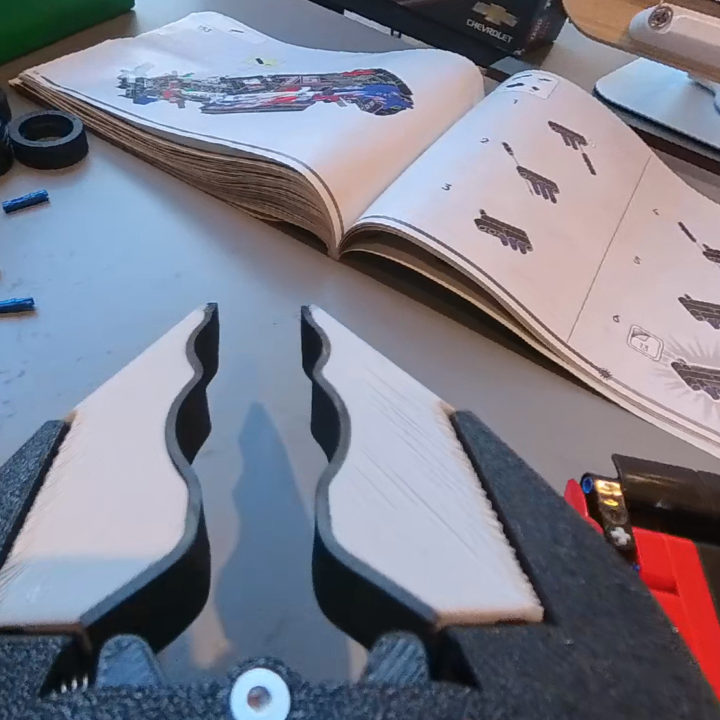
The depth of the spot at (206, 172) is 28.1 cm.
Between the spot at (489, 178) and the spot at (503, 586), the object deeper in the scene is the spot at (489, 178).
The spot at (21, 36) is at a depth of 34.0 cm.
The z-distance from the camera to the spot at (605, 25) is 37.5 cm.
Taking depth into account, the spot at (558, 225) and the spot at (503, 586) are 25.0 cm apart.
